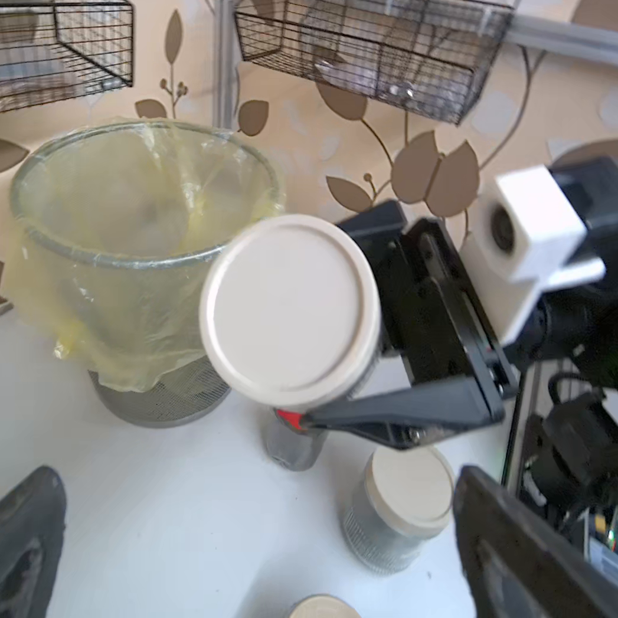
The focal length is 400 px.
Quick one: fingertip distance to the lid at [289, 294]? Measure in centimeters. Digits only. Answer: 8.8
